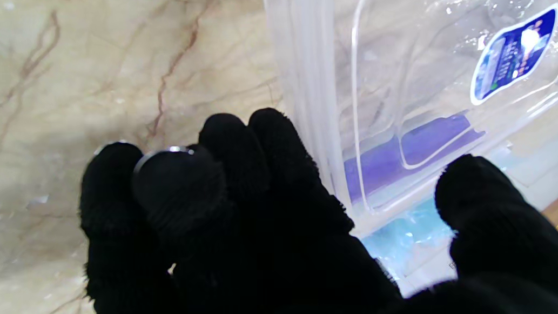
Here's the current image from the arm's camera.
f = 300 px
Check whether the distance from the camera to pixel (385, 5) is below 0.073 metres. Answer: no
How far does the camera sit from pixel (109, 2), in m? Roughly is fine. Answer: 0.10
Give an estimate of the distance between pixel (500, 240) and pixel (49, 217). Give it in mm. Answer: 189
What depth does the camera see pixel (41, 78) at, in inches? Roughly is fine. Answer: 4
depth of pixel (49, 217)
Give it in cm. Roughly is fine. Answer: 15
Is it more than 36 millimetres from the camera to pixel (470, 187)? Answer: yes
